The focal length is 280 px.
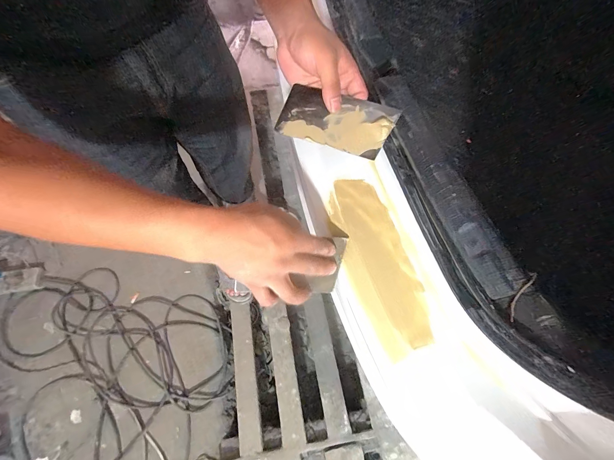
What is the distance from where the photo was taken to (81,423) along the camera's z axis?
84.6cm

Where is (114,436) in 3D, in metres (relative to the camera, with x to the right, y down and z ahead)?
(-0.572, 0.615, 0.832)

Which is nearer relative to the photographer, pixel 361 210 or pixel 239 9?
pixel 361 210

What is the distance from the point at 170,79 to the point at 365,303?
18.04 inches

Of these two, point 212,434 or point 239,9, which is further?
point 239,9

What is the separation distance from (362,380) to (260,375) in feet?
1.165

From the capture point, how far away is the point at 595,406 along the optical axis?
22.3 centimetres

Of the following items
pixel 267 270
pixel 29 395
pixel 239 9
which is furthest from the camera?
pixel 239 9

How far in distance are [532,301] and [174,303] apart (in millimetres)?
987

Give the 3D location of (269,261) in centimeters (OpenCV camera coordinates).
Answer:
(-3.8, 3.2, 28.3)

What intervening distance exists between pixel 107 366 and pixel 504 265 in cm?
111.9

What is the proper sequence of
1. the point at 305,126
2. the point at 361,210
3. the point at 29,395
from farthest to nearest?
the point at 29,395
the point at 361,210
the point at 305,126

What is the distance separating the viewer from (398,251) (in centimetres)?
35.3

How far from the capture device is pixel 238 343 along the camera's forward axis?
2.905 ft

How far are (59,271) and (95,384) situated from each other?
430mm

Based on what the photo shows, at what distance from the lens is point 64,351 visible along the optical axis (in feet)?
3.020

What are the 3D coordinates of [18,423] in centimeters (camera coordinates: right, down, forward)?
(-86.3, 58.0, 83.6)

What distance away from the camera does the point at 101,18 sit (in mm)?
363

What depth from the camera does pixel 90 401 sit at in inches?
34.06

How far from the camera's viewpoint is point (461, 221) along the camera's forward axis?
1.091 feet

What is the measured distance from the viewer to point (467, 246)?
0.326 meters

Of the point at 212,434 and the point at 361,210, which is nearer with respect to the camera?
the point at 361,210

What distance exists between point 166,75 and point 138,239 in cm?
32.5
